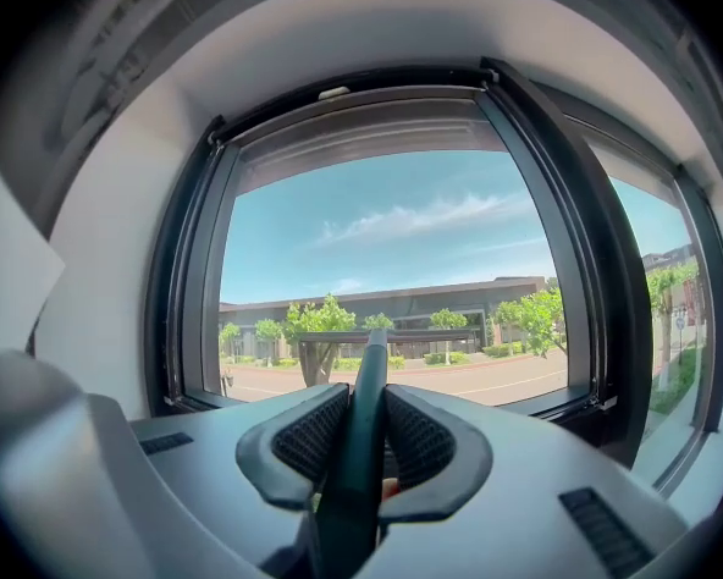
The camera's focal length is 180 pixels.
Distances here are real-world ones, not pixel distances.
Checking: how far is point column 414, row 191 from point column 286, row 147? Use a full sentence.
The real-world distance between point column 414, row 191 and point column 286, row 147 is approximately 42 cm.
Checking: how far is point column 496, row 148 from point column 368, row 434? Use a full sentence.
The real-world distance between point column 496, row 148 and point column 368, row 434 is approximately 57 cm.
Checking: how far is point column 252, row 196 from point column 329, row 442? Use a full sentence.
The real-world distance between point column 252, row 196 and point column 329, row 442 is approximately 58 cm.
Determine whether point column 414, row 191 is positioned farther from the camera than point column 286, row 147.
Nope.
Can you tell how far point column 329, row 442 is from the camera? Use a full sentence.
The camera depth at point column 329, row 442 is 8 cm.
